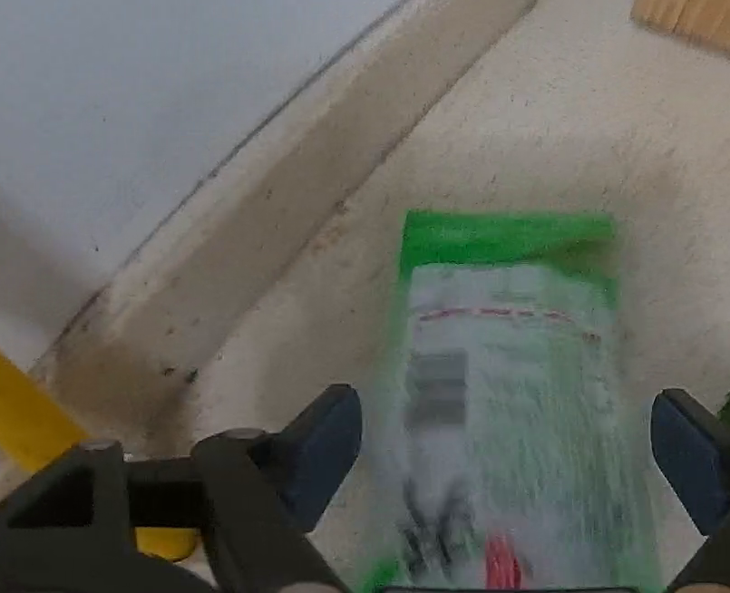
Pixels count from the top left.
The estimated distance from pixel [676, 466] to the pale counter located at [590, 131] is 15.6 centimeters.
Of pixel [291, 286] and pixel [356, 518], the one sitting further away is pixel [291, 286].
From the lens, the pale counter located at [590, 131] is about 23.7 centimeters away.
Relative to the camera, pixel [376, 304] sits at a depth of 21.5 centimeters.
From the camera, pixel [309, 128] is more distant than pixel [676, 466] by 9.6 centimeters.
